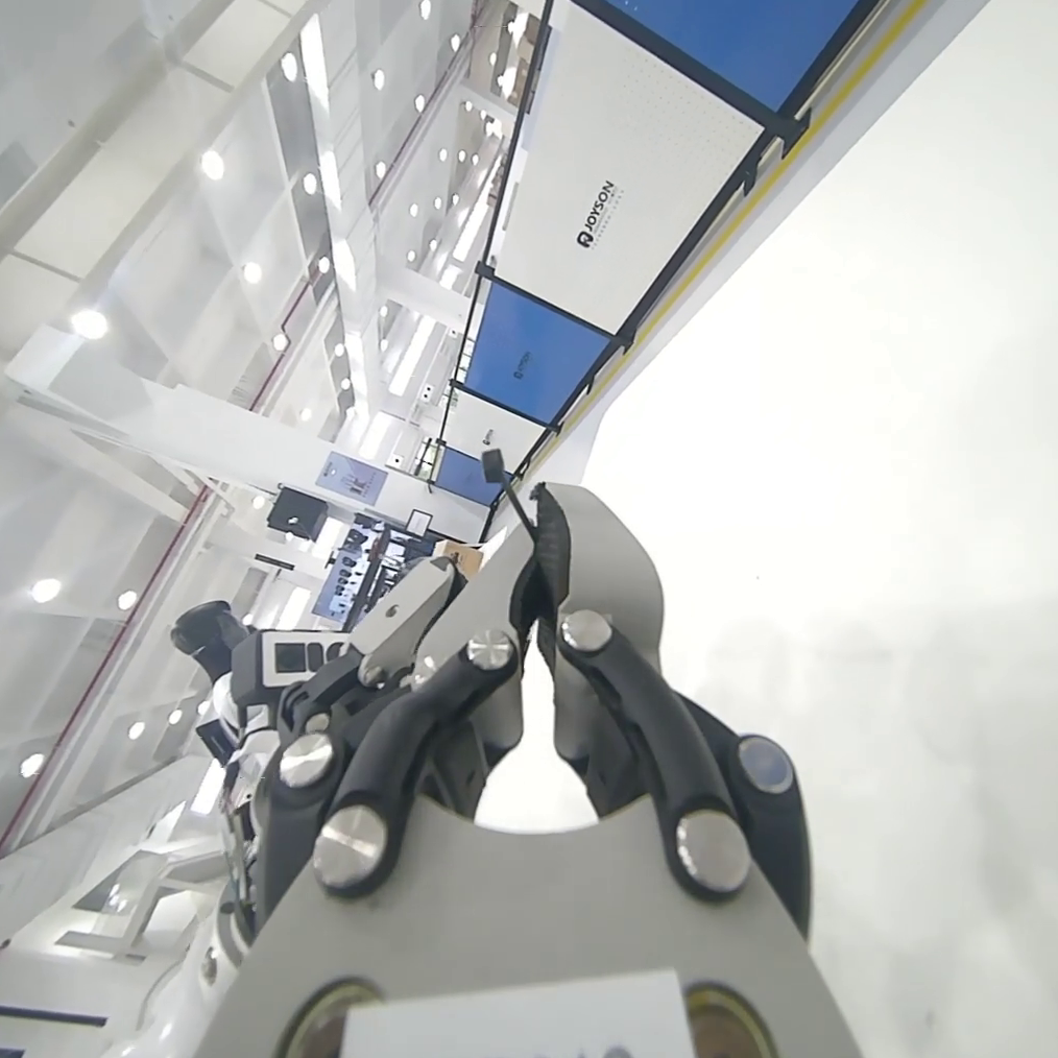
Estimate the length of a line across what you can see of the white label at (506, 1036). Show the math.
Real size ≈ 3.2 cm
Endpoints: (343, 1036), (690, 1036)
Size in pixels = 690 - 343 = 347 px
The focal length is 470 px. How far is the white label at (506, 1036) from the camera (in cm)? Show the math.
Distance from the camera = focal length · real size / size in pixels = 470 · 3.2 / 347 = 4.3 cm
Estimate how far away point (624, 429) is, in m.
0.568
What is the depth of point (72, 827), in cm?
540.2
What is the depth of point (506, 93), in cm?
663.7
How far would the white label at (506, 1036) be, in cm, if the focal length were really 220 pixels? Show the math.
Distance from the camera = focal length · real size / size in pixels = 220 · 3.2 / 347 = 2.0 cm
